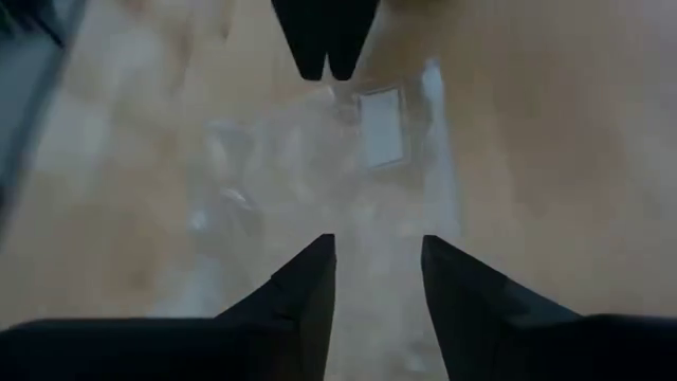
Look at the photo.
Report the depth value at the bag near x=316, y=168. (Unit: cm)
Approximately 19.7cm.
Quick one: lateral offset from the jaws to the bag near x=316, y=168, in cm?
Left 2.5cm.
